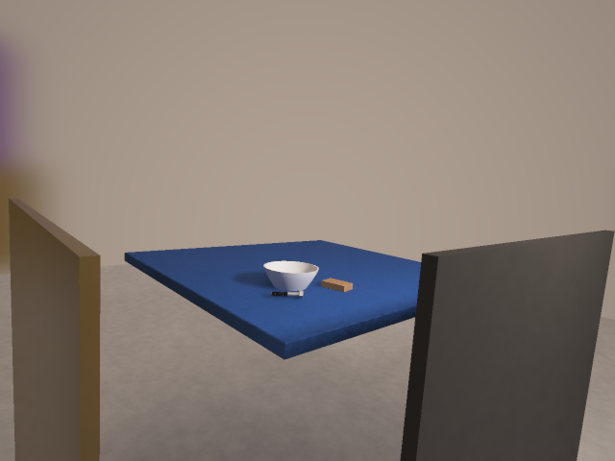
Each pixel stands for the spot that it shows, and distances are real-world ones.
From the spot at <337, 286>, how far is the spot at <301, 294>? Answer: 13.2 centimeters
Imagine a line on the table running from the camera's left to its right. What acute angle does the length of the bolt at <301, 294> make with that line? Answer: 6 degrees
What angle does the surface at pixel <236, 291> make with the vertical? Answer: 90 degrees
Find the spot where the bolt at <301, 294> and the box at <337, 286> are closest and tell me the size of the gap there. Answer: 11.4 centimeters
